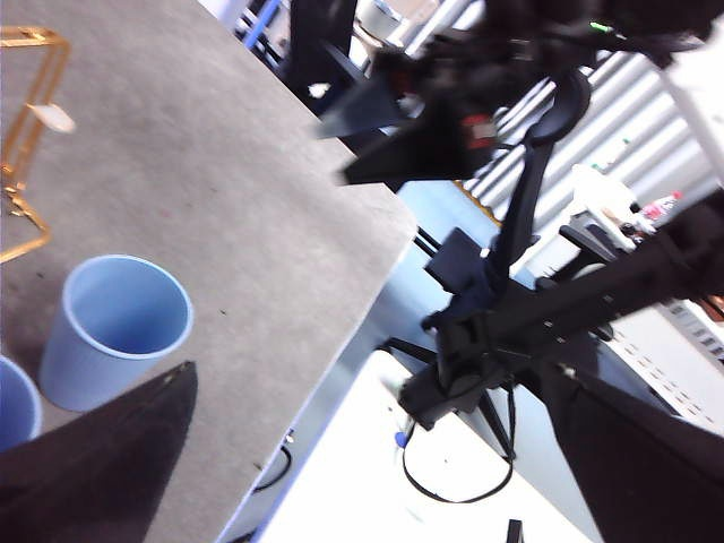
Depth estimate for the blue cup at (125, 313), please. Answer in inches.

15.7 inches

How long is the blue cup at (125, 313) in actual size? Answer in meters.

0.115 meters

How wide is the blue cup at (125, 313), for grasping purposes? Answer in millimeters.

78 millimeters

